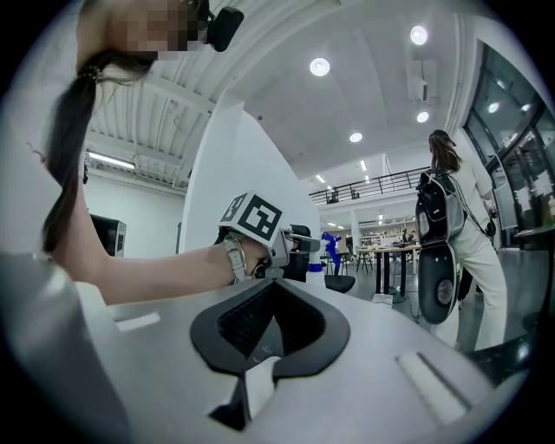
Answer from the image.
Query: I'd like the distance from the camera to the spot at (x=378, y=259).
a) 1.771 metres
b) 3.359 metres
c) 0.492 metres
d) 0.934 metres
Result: a
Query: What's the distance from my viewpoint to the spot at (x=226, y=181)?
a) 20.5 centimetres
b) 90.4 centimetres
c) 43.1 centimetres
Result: b
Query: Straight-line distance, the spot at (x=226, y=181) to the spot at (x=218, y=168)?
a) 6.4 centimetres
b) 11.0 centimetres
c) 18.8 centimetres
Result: b
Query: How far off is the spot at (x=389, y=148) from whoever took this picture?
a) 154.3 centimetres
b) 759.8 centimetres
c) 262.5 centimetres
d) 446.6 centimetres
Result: d
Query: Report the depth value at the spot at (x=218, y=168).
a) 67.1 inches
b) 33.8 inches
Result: b
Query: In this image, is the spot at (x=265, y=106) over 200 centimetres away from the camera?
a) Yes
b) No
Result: a
